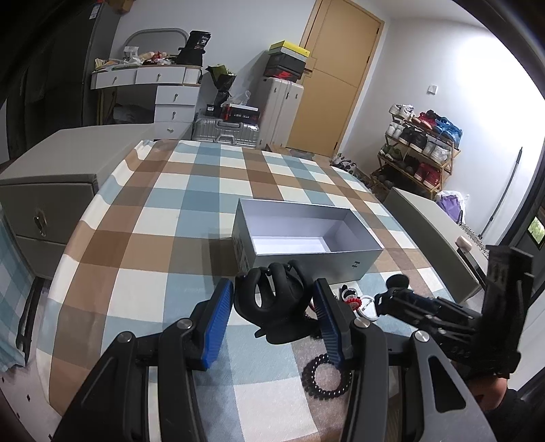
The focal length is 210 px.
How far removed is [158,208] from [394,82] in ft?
8.255

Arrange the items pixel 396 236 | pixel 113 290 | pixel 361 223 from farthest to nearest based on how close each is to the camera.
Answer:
pixel 396 236 > pixel 361 223 > pixel 113 290

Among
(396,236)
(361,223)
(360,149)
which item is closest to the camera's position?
(361,223)

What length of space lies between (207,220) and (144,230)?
0.096 metres

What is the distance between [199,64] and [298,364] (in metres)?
1.850

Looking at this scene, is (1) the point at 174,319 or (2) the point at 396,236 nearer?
(1) the point at 174,319

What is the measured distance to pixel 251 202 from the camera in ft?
0.862

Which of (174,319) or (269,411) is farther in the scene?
(174,319)

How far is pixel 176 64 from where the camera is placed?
104.3 centimetres

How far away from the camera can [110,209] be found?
257 millimetres

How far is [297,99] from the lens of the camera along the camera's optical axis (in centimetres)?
146.9

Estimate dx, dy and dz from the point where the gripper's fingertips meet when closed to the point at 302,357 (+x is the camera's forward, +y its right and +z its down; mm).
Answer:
(52, 30, 90)

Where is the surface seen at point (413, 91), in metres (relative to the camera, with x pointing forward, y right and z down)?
(1.359, 1.378, -1.383)

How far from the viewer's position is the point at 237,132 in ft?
4.439

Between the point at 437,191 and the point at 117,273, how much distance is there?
1.778m

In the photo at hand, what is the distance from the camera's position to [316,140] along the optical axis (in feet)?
7.666

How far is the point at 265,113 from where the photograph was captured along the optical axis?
4.884ft

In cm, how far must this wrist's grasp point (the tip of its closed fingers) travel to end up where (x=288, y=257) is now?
7.5

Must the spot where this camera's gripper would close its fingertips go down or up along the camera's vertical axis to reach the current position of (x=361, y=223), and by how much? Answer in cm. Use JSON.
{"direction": "up", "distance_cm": 4.8}

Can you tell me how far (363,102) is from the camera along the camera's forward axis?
6.661 ft

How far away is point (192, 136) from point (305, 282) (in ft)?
4.984

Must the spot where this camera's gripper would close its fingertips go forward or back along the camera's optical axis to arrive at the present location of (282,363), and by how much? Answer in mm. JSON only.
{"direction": "forward", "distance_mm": 43}

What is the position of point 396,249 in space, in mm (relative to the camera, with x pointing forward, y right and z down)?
(395, 265, 36)

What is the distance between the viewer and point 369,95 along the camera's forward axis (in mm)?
1930

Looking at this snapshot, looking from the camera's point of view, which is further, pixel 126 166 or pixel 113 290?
pixel 126 166

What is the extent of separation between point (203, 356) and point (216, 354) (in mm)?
13

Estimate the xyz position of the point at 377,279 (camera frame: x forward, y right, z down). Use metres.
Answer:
(0.305, 0.170, 0.076)
